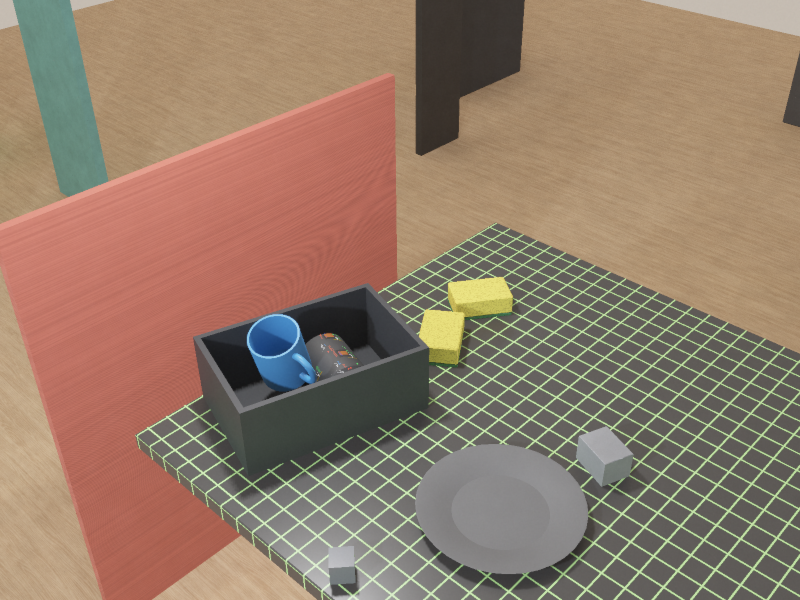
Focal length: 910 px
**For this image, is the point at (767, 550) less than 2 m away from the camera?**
yep

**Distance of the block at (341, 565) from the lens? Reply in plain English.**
Roughly 1.14 m from the viewpoint.

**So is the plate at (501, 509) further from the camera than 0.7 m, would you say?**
yep

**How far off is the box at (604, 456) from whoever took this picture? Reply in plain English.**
Looks like 1.28 m.

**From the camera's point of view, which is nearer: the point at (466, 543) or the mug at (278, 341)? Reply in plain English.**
the point at (466, 543)

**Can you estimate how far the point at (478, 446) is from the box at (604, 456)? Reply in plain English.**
I get 0.18 m.

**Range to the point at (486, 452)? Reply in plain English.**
Somewhere near 1.33 m.

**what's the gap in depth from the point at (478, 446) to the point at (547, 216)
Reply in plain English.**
2.10 m behind.

